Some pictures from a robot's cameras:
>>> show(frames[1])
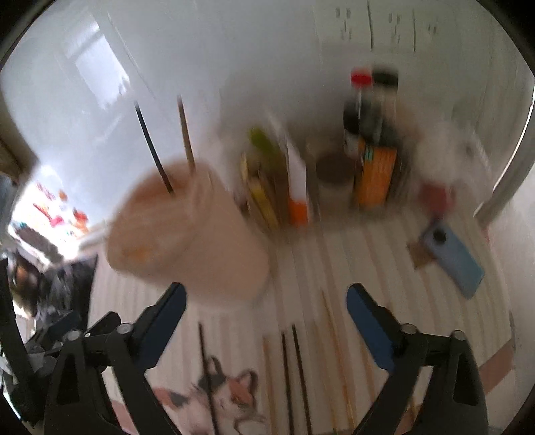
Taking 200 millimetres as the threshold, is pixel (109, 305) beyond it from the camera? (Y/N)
Y
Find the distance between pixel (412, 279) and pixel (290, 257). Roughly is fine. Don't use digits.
one hundred ninety-two millimetres
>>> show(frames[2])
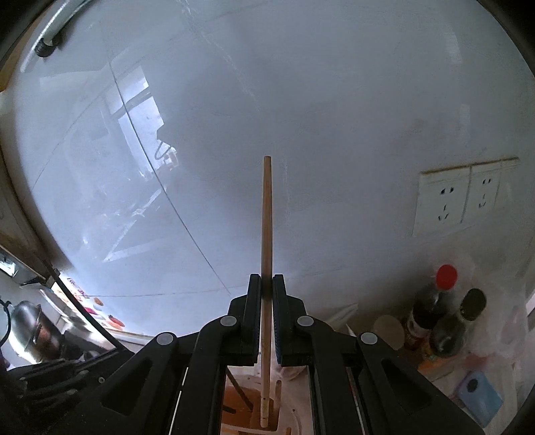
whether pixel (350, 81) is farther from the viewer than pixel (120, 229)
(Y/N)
N
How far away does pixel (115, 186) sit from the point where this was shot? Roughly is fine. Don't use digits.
two hundred eight millimetres
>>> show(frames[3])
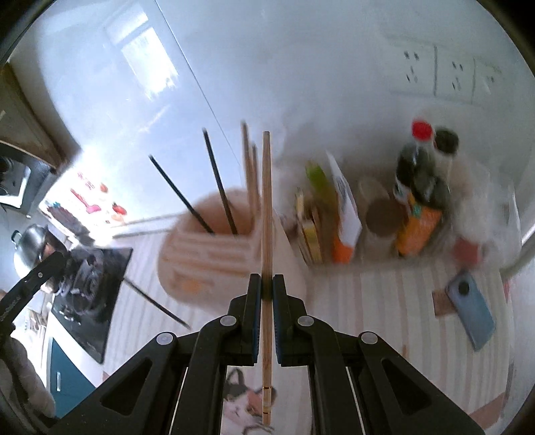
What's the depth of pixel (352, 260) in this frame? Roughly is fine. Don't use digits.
three hundred forty-four millimetres
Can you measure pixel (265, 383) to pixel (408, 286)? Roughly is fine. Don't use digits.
three hundred ten millimetres
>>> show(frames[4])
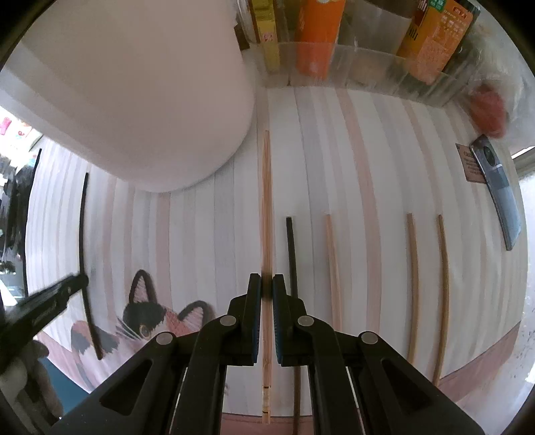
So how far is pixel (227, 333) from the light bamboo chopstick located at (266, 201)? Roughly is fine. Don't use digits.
eighty-seven millimetres
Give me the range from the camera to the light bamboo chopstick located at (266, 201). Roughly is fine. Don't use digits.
one hundred thirty-two millimetres
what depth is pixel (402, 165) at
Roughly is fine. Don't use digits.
one hundred sixty millimetres
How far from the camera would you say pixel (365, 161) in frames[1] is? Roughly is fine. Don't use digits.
two hundred fifty-three millimetres
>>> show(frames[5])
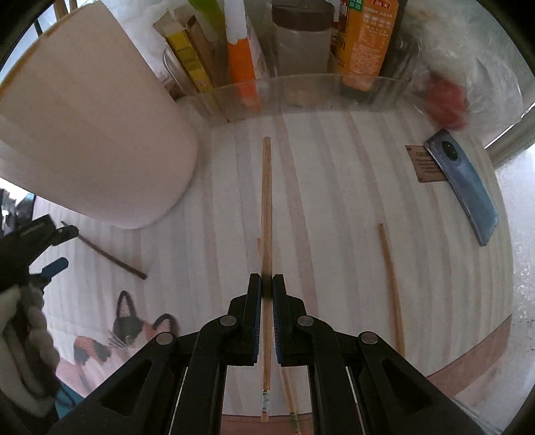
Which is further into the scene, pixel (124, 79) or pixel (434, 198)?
pixel (434, 198)
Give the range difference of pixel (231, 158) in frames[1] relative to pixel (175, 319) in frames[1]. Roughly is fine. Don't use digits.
two hundred thirty-six millimetres
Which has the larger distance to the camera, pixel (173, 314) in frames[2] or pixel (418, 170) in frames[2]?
pixel (173, 314) in frames[2]
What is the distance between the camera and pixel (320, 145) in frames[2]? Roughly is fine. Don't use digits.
one hundred seventy-seven millimetres
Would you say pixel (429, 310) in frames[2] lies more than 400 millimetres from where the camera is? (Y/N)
N
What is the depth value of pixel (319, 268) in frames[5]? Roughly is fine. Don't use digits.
one hundred eighty-four millimetres
